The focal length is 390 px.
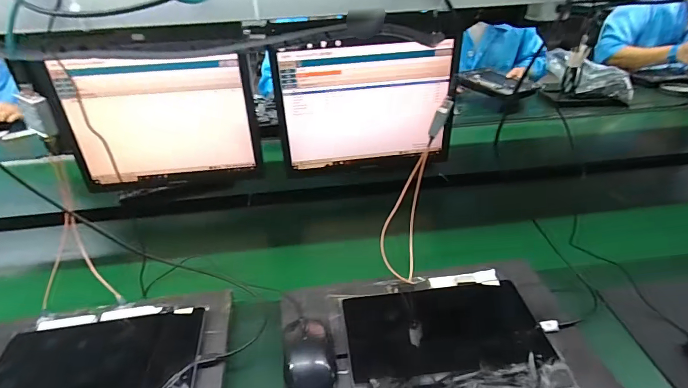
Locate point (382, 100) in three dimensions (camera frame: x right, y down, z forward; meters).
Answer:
(0.080, -0.193, 0.800)

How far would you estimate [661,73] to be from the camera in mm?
1397

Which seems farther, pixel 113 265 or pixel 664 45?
pixel 664 45

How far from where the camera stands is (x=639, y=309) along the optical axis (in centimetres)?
56.8

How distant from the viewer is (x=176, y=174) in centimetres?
83.8

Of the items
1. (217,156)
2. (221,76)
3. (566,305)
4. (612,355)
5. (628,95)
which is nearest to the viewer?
(612,355)

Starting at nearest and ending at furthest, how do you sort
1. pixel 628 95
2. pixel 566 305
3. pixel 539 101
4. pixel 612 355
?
pixel 612 355 → pixel 566 305 → pixel 628 95 → pixel 539 101

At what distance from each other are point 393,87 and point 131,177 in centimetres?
57.6

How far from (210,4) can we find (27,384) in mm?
488

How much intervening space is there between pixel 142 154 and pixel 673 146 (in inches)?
58.65

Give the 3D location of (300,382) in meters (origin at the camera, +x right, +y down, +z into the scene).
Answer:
(-0.050, 0.218, 0.449)

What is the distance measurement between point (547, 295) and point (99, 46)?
66.1cm

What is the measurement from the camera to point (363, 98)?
2.598 feet

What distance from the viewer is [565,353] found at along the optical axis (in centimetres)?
48.3

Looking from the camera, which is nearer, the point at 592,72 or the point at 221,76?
the point at 221,76

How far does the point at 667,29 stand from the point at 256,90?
149.9 cm

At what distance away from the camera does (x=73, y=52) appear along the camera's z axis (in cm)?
43.0

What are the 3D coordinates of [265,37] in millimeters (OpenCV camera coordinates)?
(-93, -184, 459)

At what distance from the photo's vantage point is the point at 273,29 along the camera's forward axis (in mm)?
453

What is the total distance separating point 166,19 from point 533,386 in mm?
565

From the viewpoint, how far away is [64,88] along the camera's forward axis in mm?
707

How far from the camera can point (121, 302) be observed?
564mm

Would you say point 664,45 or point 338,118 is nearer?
point 338,118
